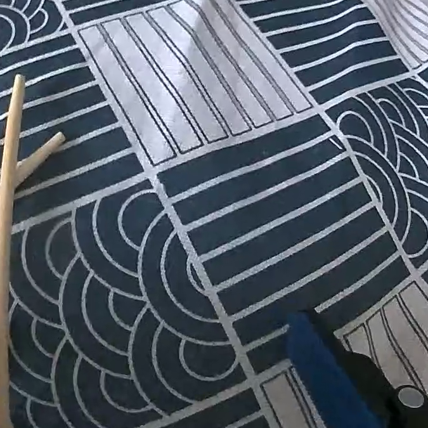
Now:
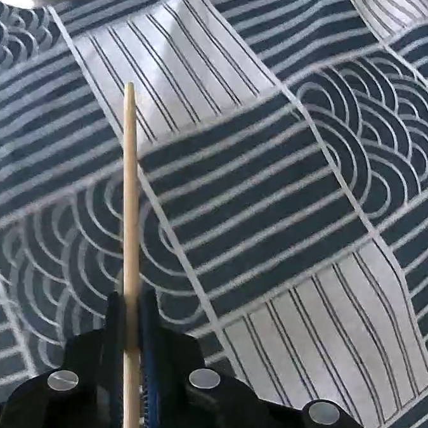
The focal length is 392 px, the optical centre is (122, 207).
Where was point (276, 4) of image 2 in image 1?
[307, 17]
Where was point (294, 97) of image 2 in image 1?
[332, 122]
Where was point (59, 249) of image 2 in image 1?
[54, 284]
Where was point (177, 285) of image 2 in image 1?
[207, 333]
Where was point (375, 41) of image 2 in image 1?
[405, 69]
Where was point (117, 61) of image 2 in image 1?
[131, 56]
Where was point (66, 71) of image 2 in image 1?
[67, 62]
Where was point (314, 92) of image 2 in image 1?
[352, 118]
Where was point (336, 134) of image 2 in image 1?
[376, 166]
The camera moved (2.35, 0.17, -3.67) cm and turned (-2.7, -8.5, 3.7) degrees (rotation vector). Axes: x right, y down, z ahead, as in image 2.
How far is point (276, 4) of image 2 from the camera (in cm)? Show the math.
Same point in image 1: (307, 17)
Lens distortion: too large to triangulate
Depth ≈ 17.3 cm
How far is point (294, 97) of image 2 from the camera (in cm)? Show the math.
Same point in image 1: (332, 122)
Lens distortion: too large to triangulate
Depth ≈ 15.6 cm
